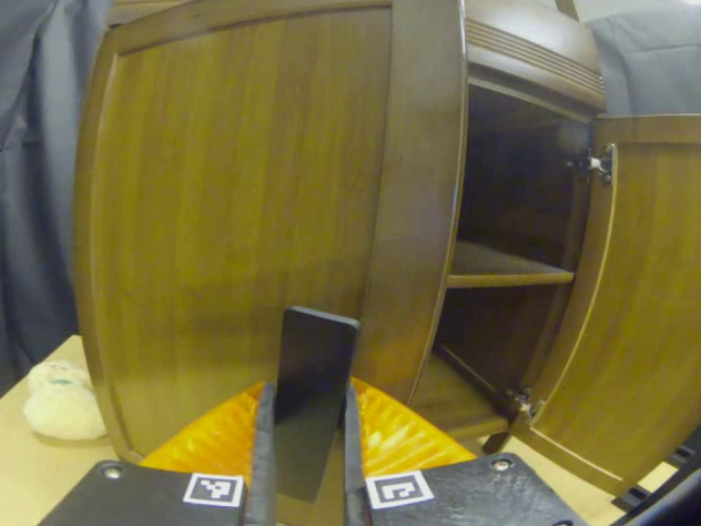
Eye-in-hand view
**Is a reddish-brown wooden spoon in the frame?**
no

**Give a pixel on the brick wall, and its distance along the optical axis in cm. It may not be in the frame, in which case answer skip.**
skip

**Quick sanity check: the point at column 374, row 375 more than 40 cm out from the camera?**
no

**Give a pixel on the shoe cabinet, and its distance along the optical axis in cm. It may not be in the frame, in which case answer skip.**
column 529, row 53, 30.1 cm

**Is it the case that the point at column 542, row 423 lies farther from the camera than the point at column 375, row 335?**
yes

